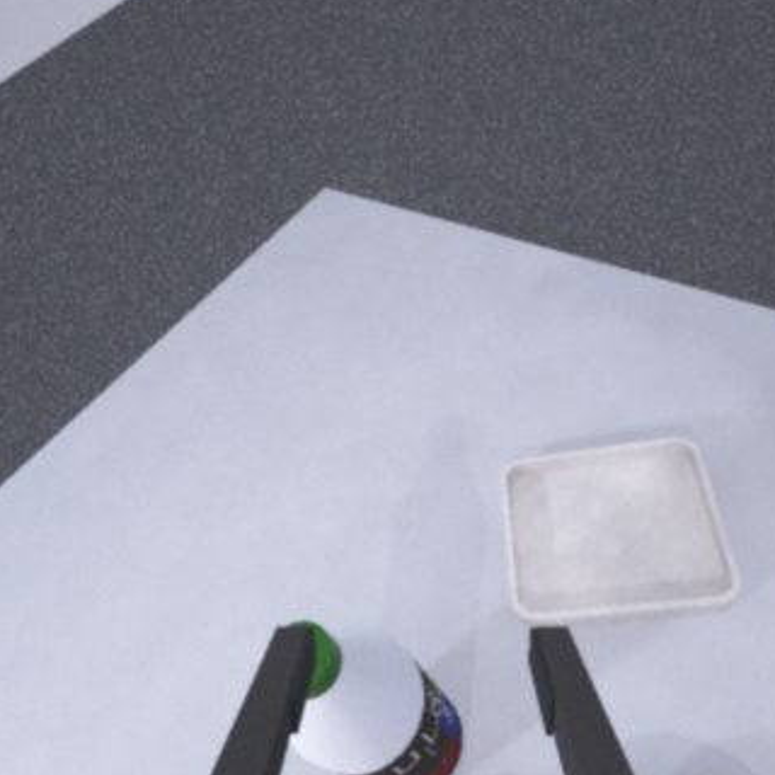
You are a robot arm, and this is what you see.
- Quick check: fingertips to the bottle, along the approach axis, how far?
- 11.5 cm
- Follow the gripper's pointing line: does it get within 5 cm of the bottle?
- nope
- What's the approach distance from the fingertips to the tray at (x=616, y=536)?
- 29.9 cm
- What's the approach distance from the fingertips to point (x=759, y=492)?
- 30.5 cm
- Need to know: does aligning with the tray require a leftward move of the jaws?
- nope
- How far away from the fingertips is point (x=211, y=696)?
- 39.6 cm
